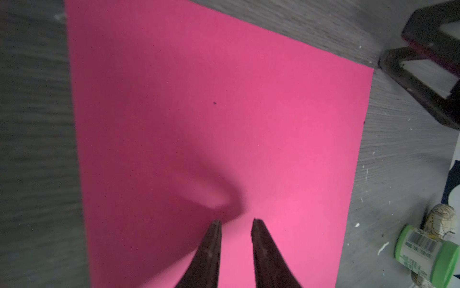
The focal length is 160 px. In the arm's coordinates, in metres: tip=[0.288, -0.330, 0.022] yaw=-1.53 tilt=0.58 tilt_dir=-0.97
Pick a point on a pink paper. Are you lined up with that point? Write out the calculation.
Pink paper: pixel (221, 114)
Going straight down, the gripper lands at: (230, 225)
Gap right in the image ≈ -0.005 m
Gap up in the image ≈ 0.064 m
Image right, in the arm's axes = (cos(yaw), sin(yaw)) = (cos(-1.53), sin(-1.53)) = (0.041, -0.999)
Image up, in the arm's axes = (-sin(yaw), cos(yaw)) = (0.999, 0.041)
Move = gap right × image right + gap up × image up = -0.005 × (0.041, -0.999) + 0.064 × (0.999, 0.041) = (0.064, 0.008) m
Goal = tip + move = (0.288, -0.330) + (0.064, 0.008) = (0.352, -0.322) m
Distance to move = √(0.064² + 0.008²) = 0.064 m
Lined up (within 0.02 m)? 0.064 ≥ 0.02, so no
